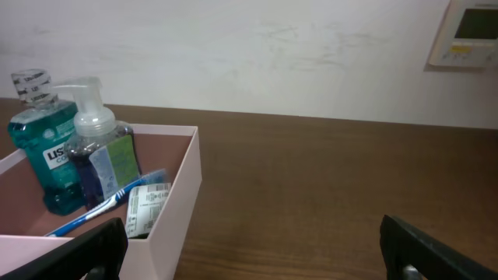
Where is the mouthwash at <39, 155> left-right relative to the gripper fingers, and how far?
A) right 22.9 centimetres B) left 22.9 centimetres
B) left 22.9 centimetres

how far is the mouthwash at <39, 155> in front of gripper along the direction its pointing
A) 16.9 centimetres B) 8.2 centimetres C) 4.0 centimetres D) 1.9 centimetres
A) 16.9 centimetres

